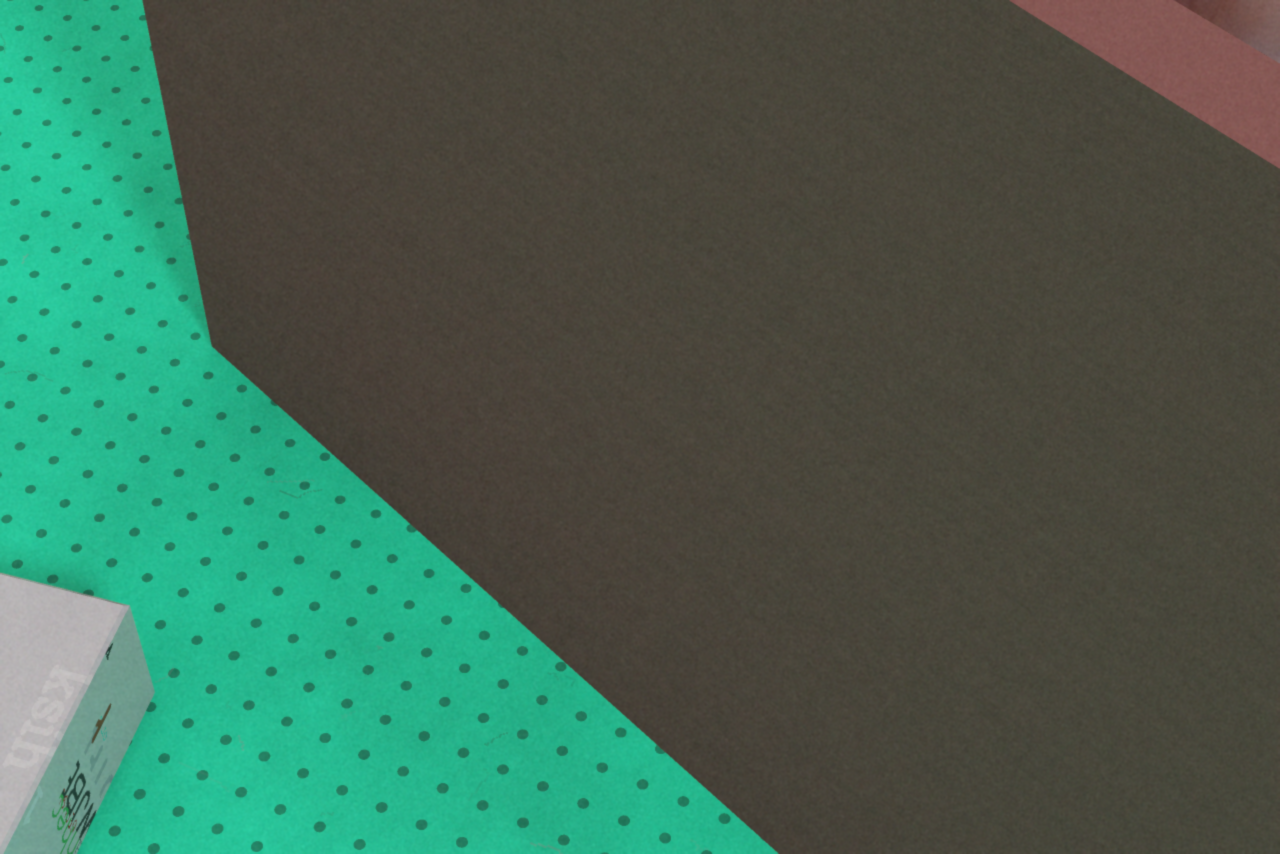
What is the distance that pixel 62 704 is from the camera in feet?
1.279

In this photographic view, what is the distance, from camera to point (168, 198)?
0.517 meters

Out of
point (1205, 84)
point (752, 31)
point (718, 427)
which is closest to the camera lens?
point (1205, 84)

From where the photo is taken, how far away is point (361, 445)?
45.4 centimetres

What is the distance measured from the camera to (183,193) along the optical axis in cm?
44.8

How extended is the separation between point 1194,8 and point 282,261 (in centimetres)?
18.6

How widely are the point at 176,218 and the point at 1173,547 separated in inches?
12.22

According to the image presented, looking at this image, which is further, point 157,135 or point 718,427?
point 157,135

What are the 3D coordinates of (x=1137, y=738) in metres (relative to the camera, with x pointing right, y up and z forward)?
(0.070, -0.044, 0.298)

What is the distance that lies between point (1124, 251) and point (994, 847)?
0.136 m

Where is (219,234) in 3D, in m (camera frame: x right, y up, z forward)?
(-0.088, 0.040, 0.446)

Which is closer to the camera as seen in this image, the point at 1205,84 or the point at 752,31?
the point at 1205,84

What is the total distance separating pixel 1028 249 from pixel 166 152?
0.320 metres

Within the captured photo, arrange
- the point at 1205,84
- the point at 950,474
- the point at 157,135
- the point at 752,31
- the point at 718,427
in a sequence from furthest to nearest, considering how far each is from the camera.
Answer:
the point at 157,135 > the point at 718,427 > the point at 950,474 > the point at 752,31 > the point at 1205,84

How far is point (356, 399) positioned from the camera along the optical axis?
0.441 metres

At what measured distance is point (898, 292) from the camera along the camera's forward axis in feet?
0.921

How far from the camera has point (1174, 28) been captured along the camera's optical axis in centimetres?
23.3

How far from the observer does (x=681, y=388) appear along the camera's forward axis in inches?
13.30

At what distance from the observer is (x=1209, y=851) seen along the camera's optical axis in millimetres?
301

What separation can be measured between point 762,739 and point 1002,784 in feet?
0.214

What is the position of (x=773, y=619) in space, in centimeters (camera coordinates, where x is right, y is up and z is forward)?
(2.3, -3.3, 35.9)

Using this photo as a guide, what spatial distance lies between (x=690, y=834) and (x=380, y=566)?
9.0cm

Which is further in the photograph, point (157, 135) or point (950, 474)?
point (157, 135)
